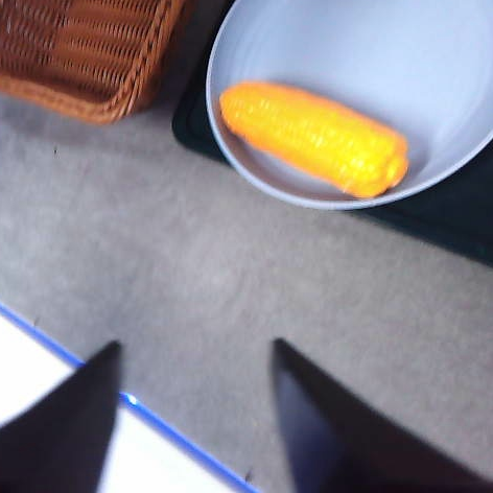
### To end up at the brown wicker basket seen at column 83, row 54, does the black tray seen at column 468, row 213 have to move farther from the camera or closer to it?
Farther

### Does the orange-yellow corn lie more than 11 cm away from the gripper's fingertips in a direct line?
Yes

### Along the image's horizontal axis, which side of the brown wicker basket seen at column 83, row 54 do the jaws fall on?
Right

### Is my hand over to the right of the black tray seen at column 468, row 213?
No

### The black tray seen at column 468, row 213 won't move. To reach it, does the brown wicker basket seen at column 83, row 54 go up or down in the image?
Down

